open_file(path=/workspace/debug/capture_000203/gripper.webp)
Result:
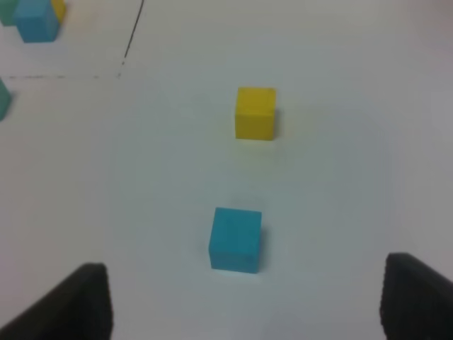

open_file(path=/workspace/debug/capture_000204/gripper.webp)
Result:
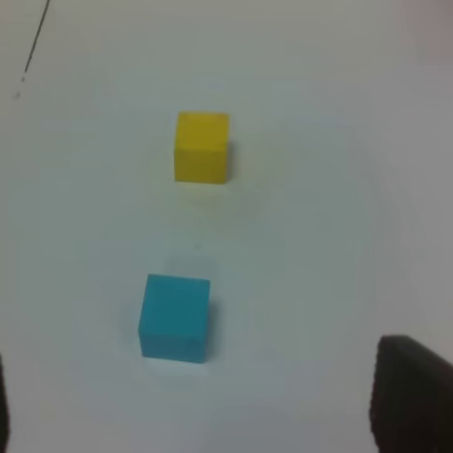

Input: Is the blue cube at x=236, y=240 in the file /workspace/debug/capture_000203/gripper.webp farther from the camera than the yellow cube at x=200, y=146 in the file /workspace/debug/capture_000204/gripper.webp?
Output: no
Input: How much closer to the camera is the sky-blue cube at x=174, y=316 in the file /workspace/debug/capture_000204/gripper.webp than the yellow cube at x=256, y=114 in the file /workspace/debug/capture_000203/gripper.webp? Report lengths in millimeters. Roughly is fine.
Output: 87
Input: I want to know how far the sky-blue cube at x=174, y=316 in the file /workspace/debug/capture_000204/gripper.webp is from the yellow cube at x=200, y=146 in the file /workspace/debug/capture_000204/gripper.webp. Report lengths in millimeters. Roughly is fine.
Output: 145
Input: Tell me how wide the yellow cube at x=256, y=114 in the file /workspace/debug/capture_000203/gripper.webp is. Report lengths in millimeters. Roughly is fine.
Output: 39
